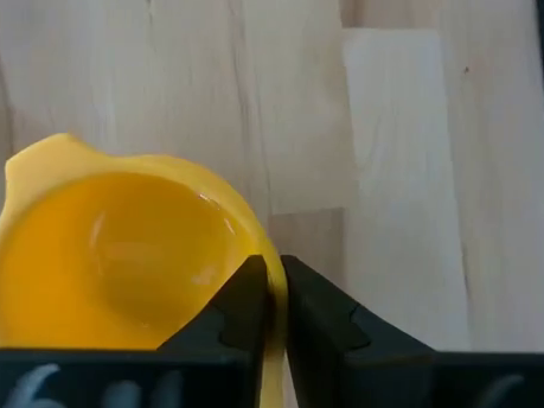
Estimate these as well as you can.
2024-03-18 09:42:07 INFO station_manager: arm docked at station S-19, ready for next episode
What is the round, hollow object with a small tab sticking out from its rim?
It looks like a yellow plastic cup or bowl.
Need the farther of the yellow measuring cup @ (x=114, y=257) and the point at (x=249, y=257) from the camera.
The yellow measuring cup @ (x=114, y=257)
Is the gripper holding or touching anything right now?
Yes, its black fingers are closed on the rim of a yellow cup or bowl.
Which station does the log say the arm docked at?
Station S-19
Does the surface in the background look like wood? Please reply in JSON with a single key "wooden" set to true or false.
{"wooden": true}
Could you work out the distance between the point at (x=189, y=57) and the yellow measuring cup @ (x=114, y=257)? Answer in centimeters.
7.5 cm
